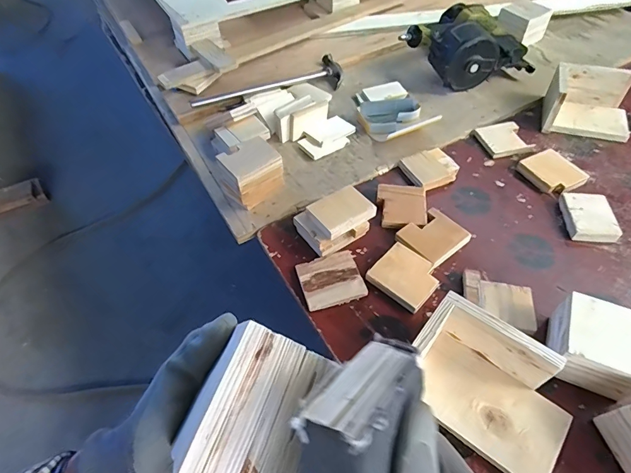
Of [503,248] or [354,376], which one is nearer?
[354,376]

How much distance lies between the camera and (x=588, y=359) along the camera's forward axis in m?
0.453

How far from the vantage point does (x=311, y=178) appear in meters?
0.755

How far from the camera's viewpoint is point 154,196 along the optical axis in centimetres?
147.5

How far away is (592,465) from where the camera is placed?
1.491 feet

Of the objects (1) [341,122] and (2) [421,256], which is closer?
(2) [421,256]

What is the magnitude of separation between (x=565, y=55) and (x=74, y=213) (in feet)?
5.288

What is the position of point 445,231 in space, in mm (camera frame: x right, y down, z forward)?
(211, -9, 640)

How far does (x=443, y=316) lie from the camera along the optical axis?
1.553 feet

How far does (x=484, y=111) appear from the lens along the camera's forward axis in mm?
842

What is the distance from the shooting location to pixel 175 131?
0.851 m

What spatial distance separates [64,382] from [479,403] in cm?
116.6

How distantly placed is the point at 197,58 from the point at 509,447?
3.179ft

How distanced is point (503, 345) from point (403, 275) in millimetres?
171

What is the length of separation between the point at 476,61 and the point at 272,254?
60.2cm

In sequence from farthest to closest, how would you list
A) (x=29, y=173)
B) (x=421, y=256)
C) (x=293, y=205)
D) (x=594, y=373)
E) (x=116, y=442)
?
(x=29, y=173) > (x=293, y=205) > (x=421, y=256) > (x=594, y=373) > (x=116, y=442)

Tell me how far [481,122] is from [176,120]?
25.37 inches

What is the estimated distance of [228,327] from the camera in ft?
0.893

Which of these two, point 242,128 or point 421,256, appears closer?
point 421,256

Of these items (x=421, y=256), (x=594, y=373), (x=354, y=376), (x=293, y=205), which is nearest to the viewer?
(x=354, y=376)

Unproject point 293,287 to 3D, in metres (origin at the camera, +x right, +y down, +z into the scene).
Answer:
(-0.034, 0.079, 0.607)

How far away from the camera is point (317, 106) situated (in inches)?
31.21

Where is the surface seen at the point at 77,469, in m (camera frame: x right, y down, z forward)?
(-0.169, 0.165, 0.280)
